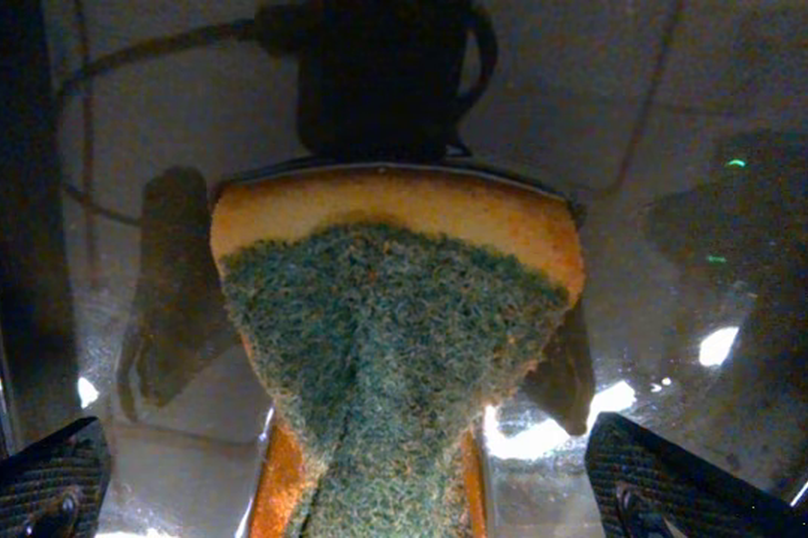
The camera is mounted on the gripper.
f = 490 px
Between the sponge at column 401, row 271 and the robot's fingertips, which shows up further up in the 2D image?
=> The sponge at column 401, row 271.
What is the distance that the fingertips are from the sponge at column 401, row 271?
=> Around 4.3 cm.
